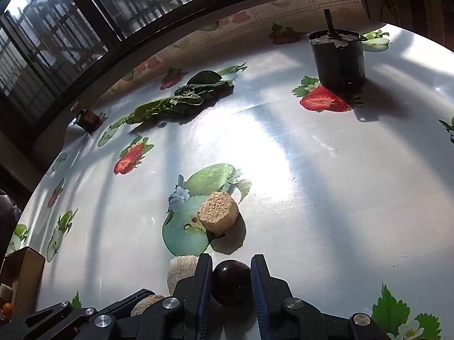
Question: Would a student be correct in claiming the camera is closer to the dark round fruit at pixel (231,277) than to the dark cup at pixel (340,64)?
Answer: yes

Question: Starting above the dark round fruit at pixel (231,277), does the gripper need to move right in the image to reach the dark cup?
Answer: yes

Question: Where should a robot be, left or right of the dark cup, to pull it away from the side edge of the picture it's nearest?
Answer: left

